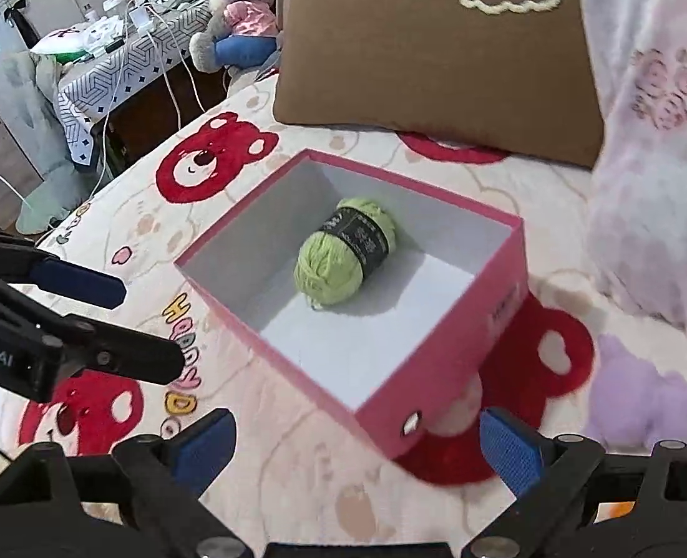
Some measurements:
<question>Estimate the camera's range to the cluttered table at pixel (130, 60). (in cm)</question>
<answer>Somewhere near 113.3 centimeters.</answer>
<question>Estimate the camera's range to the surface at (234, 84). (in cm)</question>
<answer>Somewhere near 118.6 centimeters.</answer>
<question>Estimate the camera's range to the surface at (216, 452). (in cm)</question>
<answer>Somewhere near 11.6 centimeters.</answer>
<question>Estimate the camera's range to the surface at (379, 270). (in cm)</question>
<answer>Somewhere near 51.1 centimeters.</answer>
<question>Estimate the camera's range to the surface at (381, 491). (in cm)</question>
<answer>Somewhere near 35.7 centimeters.</answer>
